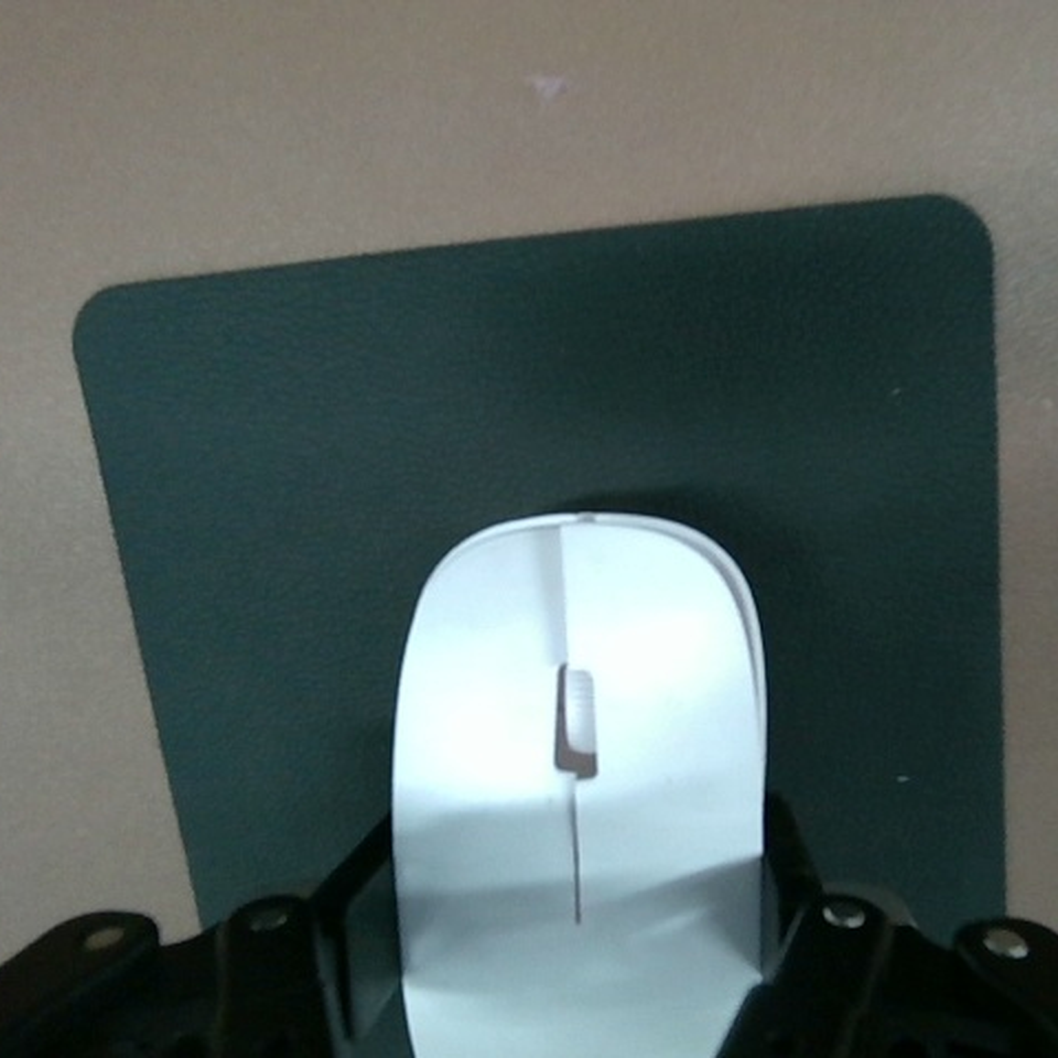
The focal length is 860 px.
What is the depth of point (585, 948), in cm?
12.9
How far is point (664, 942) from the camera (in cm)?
12.9
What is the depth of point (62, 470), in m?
0.155
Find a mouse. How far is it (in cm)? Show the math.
Location: (580, 743)
Endpoints: (393, 785), (763, 785)
Size in pixels = 763 − 393 = 370 px
Actual size ≈ 5.5 cm
Depth = focal length × actual size / size in pixels = 860 × 5.5 / 370 = 12.8 cm
